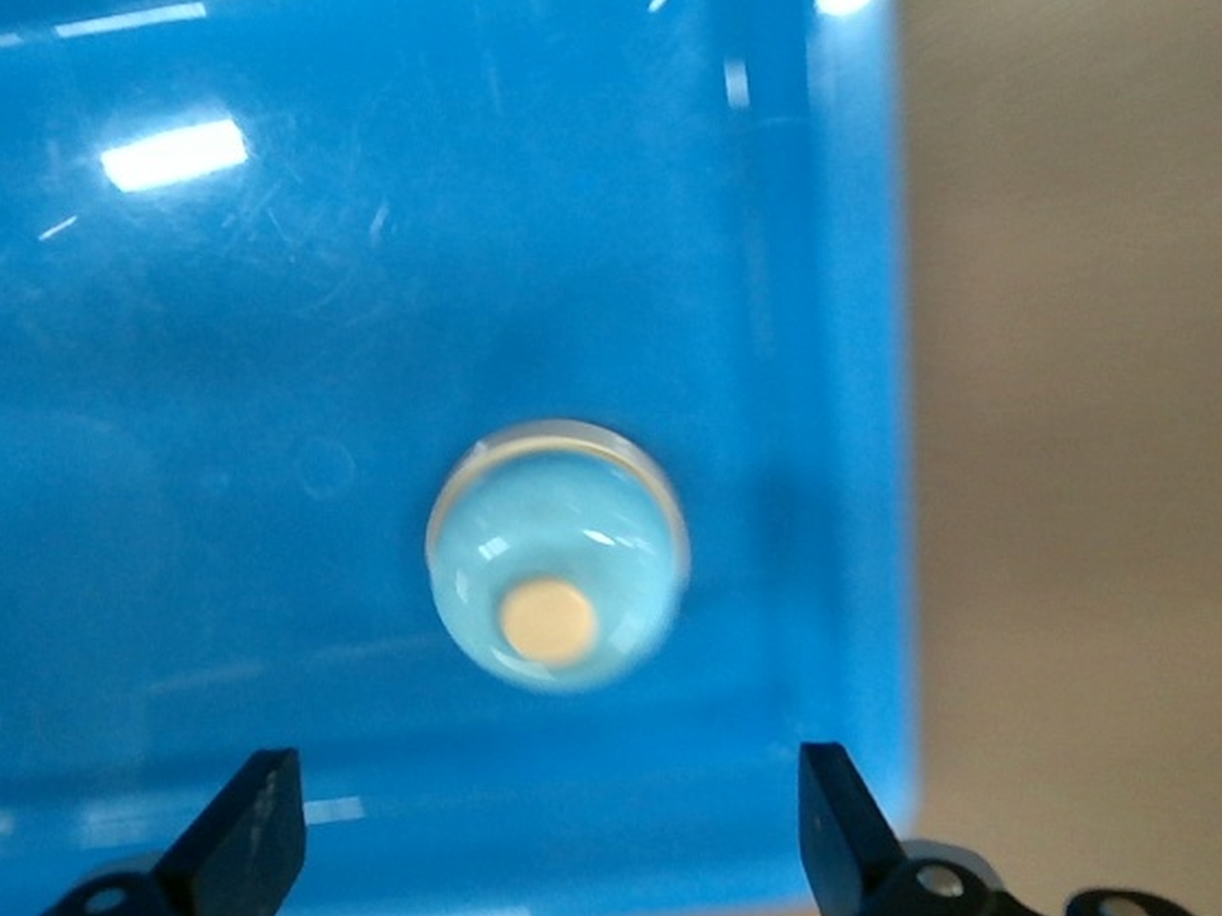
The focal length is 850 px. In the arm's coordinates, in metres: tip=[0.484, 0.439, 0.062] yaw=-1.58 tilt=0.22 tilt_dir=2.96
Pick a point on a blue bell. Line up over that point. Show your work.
Blue bell: pixel (558, 578)
Going straight down, the gripper lands at: (561, 682)
Error right in the image: about 0.000 m
Error up in the image: about 0.026 m
Image right, in the arm's axes = (cos(yaw), sin(yaw)) = (cos(-1.58), sin(-1.58)) = (-0.009, -1.000)
Image up, in the arm's axes = (-sin(yaw), cos(yaw)) = (1.000, -0.009)
Move = error right * image right + error up * image up = 0.000 * (-0.009, -1.000) + 0.026 * (1.000, -0.009) = (0.026, 0.000) m
Target = tip + move = (0.484, 0.439) + (0.026, 0.000) = (0.510, 0.439) m
Length of the move = sqrt(0.026^2 + 0.000^2) = 0.026 m
Lined up already (within 0.02 m)? 0.026 >= 0.02, so no
